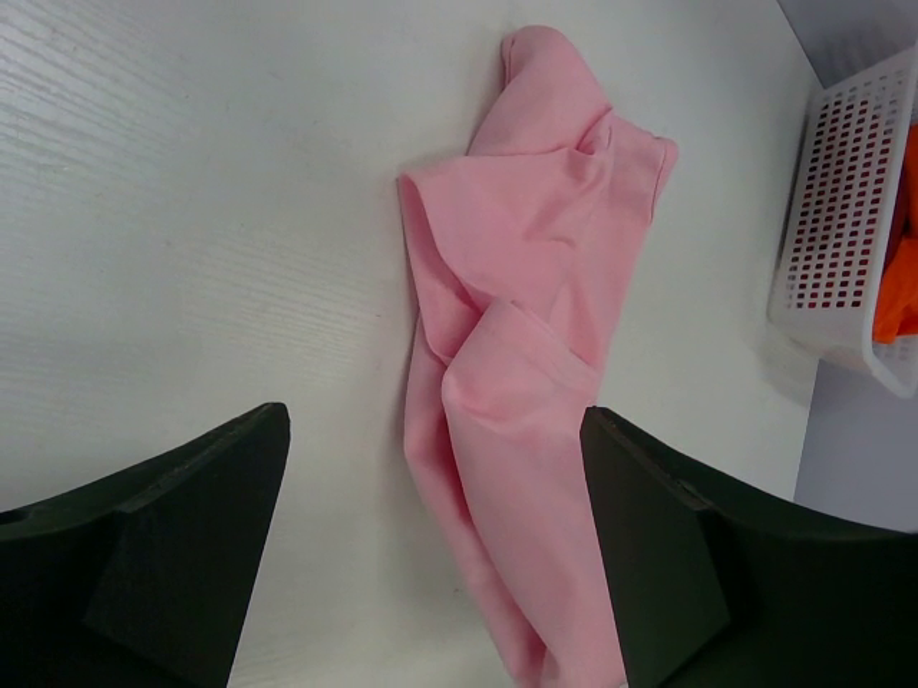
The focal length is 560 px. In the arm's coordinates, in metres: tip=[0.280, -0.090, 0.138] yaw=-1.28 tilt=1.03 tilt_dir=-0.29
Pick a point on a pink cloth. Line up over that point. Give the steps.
Pink cloth: at (527, 228)
Where the gripper would land: (245, 373)
Offset right in the picture ≈ 0.154 m
Offset up in the picture ≈ 0.074 m
Picture right, in the arm's axes = (cos(yaw), sin(yaw)) = (cos(-1.28), sin(-1.28)) = (0.287, -0.958)
Picture up, in the arm's axes = (-sin(yaw), cos(yaw)) = (0.958, 0.287)
Move = offset right · picture right + offset up · picture up = 0.154 · (0.287, -0.958) + 0.074 · (0.958, 0.287) = (0.115, -0.126) m
New position = tip + move = (0.280, -0.090) + (0.115, -0.126) = (0.395, -0.216) m
Length of the move = √(0.115² + (-0.126)²) = 0.171 m
Lined up to begin with (within 0.02 m)? 0.171 ≥ 0.02, so no
